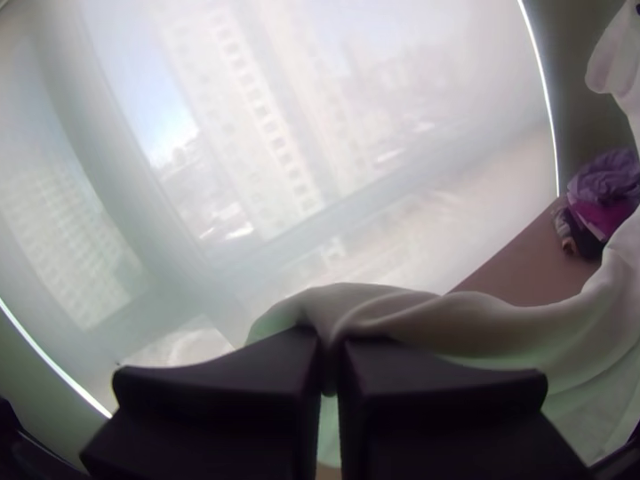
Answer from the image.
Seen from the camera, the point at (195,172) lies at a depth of 23.7 inches.
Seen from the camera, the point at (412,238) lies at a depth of 33.2 inches.
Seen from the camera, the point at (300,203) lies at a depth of 27.8 inches.
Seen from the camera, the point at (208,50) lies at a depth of 20.4 inches.
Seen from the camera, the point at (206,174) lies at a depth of 24.1 inches.
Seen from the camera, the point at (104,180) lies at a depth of 21.1 inches.
